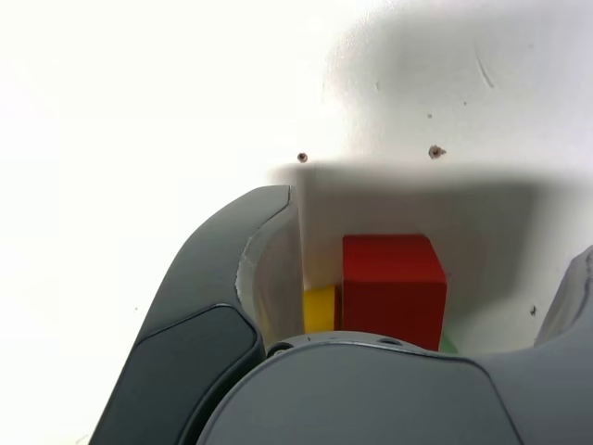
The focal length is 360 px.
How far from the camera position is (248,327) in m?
0.069

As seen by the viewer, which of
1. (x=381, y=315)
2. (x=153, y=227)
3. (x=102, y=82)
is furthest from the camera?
(x=153, y=227)

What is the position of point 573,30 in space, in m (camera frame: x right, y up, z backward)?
(0.103, 0.071, -0.132)

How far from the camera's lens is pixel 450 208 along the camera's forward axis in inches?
6.54

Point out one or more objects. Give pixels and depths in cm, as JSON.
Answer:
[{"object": "red cube", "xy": [392, 286], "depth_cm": 13.6}, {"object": "yellow cube", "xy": [319, 307], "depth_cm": 18.3}]

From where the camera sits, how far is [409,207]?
16.8 centimetres

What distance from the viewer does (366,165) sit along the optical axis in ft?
0.533

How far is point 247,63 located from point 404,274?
0.351 feet

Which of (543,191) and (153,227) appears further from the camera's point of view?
(153,227)

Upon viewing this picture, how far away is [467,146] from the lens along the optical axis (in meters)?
0.154

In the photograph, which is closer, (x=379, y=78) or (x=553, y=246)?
(x=379, y=78)

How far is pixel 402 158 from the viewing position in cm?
15.9

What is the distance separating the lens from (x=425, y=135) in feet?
0.505

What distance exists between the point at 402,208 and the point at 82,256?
17.7cm

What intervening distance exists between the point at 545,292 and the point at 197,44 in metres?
0.200

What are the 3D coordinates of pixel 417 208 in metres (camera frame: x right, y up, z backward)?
(0.058, 0.007, -0.168)

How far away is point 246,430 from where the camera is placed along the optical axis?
0.168 feet

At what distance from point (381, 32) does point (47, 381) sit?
303mm
